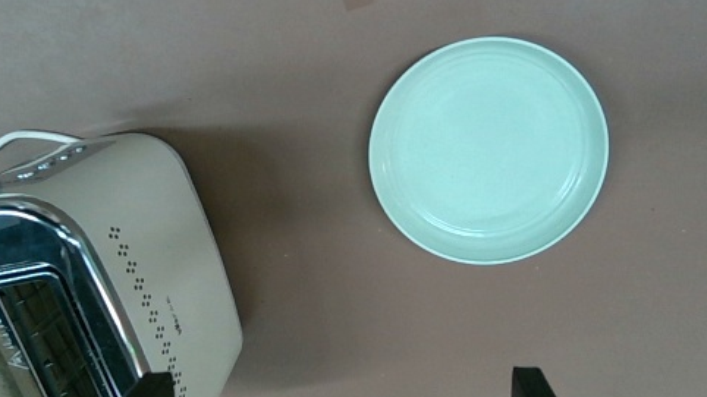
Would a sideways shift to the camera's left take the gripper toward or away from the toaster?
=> toward
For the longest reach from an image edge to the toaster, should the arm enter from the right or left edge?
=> right
